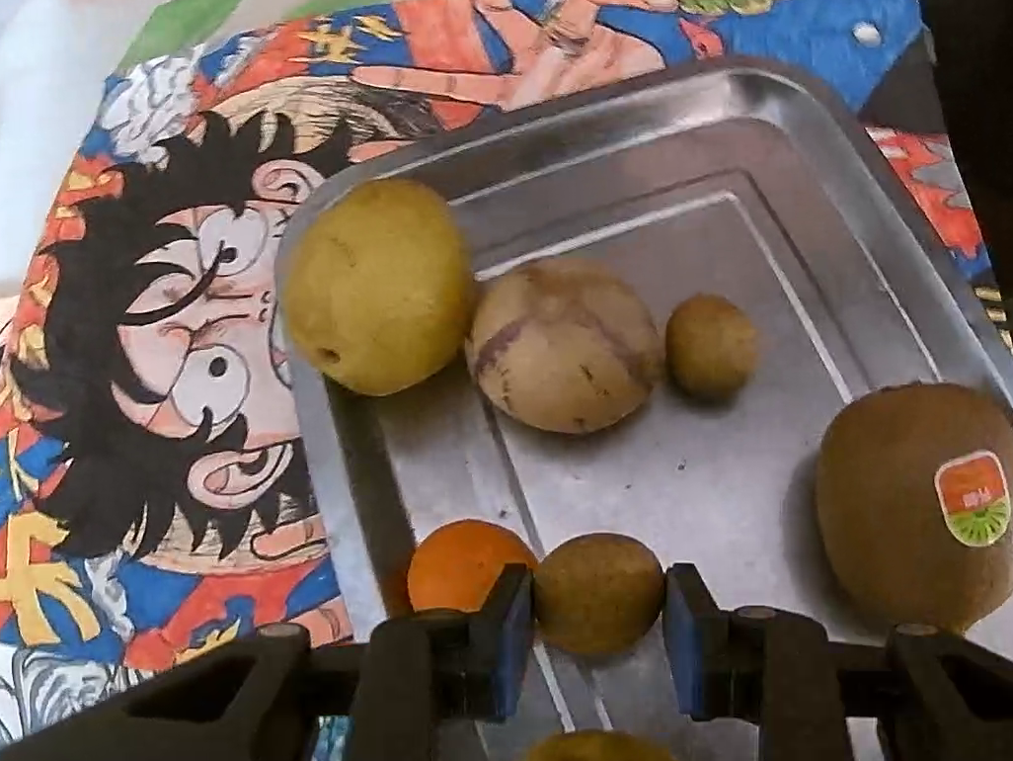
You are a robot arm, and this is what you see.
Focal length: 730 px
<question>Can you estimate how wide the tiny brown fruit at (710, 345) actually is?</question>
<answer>~2.6 cm.</answer>
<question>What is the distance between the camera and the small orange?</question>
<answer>~16.9 cm.</answer>
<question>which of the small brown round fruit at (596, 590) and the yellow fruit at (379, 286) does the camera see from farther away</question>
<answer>The yellow fruit.</answer>
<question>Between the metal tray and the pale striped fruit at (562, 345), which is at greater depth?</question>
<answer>The metal tray.</answer>
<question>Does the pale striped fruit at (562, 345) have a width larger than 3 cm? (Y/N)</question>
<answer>Y.</answer>
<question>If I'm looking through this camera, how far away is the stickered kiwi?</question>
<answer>~15.1 cm.</answer>
